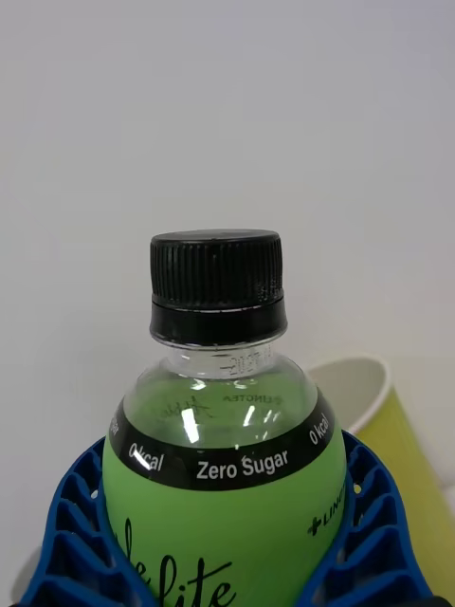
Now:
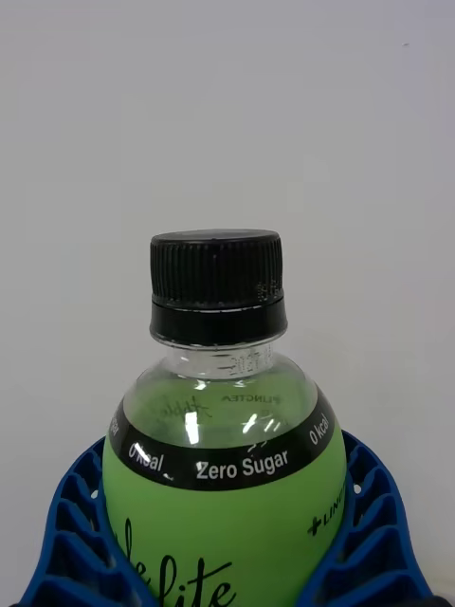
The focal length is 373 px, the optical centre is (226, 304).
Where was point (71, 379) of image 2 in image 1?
[127, 292]
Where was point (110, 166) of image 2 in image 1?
[138, 169]
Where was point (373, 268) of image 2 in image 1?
[282, 207]
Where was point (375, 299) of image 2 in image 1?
[285, 222]
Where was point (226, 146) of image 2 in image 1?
[200, 153]
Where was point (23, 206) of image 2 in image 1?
[88, 197]
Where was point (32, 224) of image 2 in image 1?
[95, 206]
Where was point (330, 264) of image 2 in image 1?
[261, 208]
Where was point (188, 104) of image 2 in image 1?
[178, 133]
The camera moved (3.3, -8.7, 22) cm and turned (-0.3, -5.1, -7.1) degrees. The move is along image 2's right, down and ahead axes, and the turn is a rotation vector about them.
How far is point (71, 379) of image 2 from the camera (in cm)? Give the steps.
Match in image 1: (127, 292)
Lens distortion: small
With the camera's turn undone = (127, 292) rotated by (0.3, 5.1, 7.1) degrees = (164, 280)
Shift in y = 280 - 379 = -99 px
Pixels from centre = 280 - 304 = -24 px
Depth = (focal length * move down - pixels from centre * move ahead) / shift = (373 * (-8.7) - (-24) * 22) / (-99) = (-3245.1 - (-528)) / (-99) = -2717.1 / (-99) = 27.4 cm
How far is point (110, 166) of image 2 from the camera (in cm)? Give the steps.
Match in image 1: (138, 169)
Lens distortion: small
With the camera's turn undone = (138, 169) rotated by (0.3, 5.1, 7.1) degrees = (189, 161)
Shift in x = 189 - 110 = 79 px
Pixels from centre = 189 - 226 = -37 px
Depth = (focal length * move right - pixels from centre * move ahead) / shift = (373 * 3.3 - (-37) * 22) / 79 = (1230.9 - (-814)) / 79 = 2044.9 / 79 = 25.9 cm
